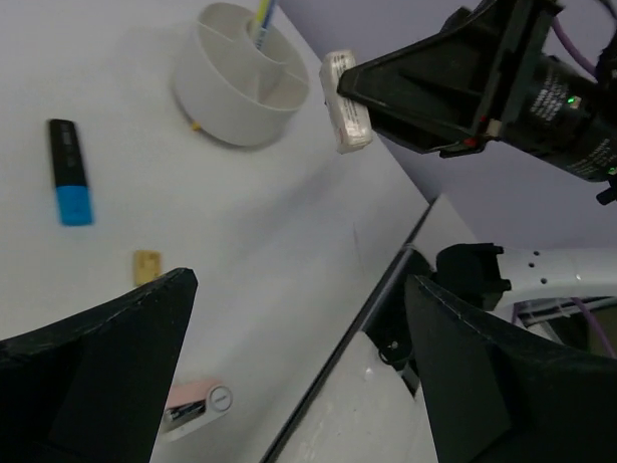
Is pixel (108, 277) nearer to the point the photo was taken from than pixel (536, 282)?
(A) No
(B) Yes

(B)

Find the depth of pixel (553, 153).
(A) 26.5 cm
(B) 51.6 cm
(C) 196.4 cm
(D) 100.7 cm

(A)

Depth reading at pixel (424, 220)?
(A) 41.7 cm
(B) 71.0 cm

(B)

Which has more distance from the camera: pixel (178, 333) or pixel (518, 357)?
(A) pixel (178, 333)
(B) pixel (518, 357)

(A)

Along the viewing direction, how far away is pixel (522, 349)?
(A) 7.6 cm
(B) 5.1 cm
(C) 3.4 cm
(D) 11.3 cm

(A)

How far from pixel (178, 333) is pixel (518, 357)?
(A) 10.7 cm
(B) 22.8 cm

(A)

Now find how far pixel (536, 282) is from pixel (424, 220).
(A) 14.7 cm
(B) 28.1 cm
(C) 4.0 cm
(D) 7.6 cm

(B)

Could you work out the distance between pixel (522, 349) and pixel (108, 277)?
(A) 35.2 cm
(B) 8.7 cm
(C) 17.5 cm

(A)

